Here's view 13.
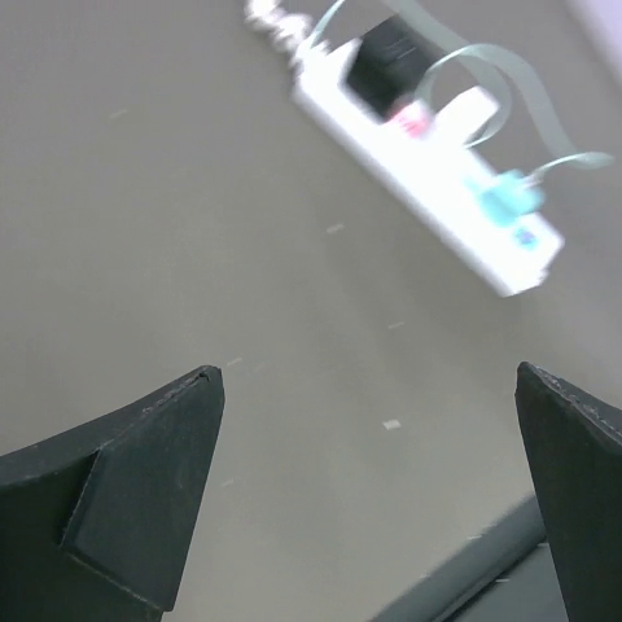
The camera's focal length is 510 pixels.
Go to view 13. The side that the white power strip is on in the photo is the right.
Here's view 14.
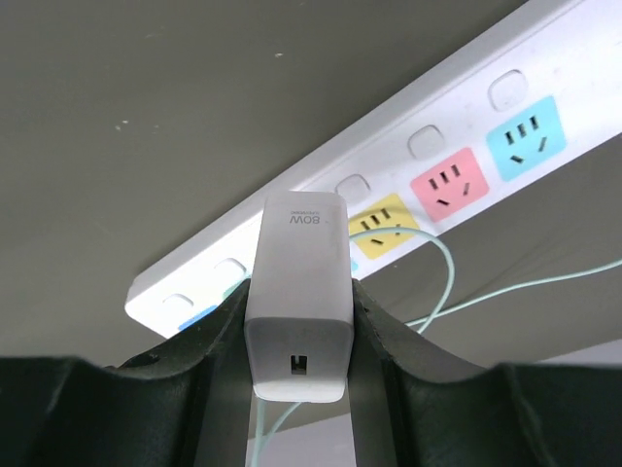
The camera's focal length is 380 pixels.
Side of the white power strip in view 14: right.
